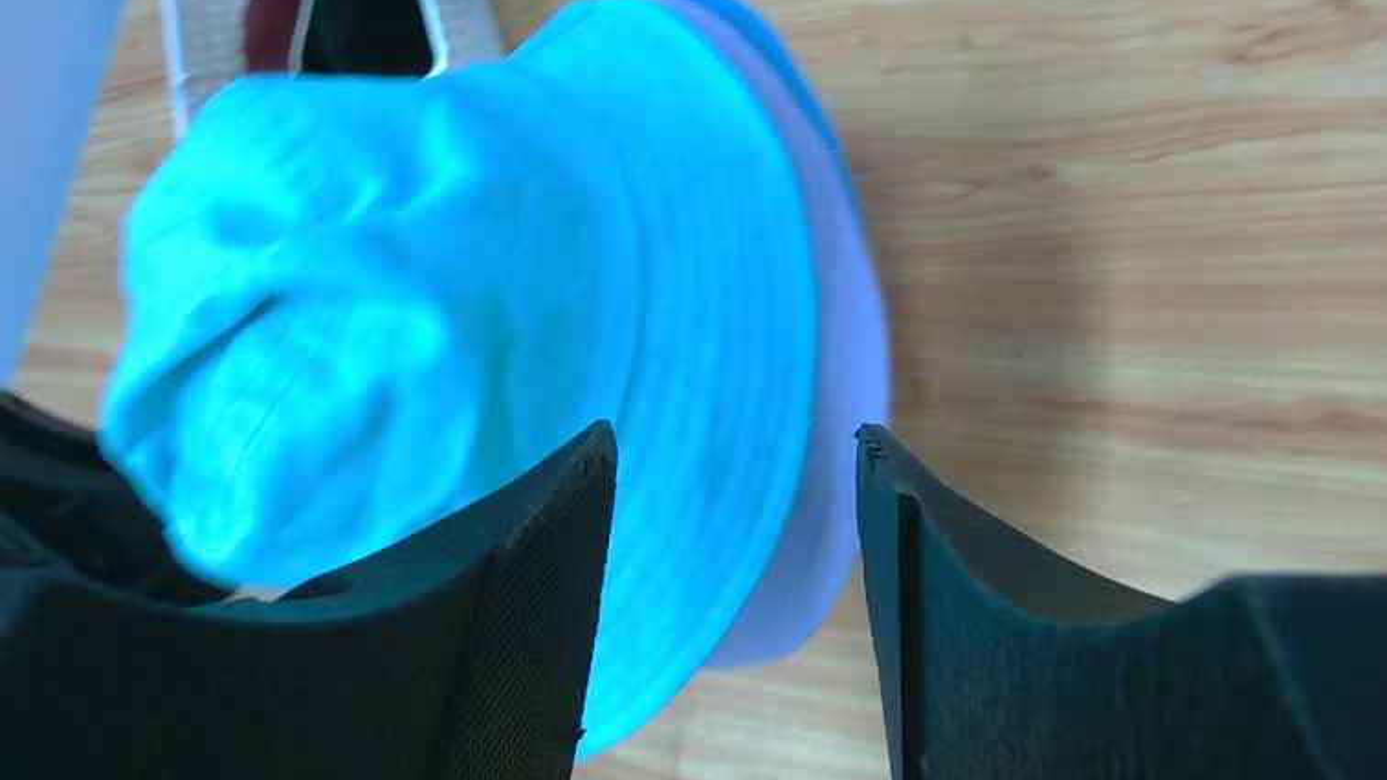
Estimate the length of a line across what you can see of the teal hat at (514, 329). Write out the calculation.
Actual size ≈ 17.1 cm
Edge pixels: (167, 161), (800, 467)
Apparent size = sqrt((800 - 167)^2 + (467 - 161)^2) = 703 px
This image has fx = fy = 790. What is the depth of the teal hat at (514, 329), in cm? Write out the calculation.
Distance from the camera = focal length * actual size / apparent size = 790 * 17.1 / 703 = 19.2 cm
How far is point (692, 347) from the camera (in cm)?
21.1
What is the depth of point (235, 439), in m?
0.174
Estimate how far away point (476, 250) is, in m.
0.179
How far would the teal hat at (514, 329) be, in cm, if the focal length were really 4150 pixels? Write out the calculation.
Distance from the camera = focal length * actual size / apparent size = 4150 * 17.1 / 703 = 100.9 cm
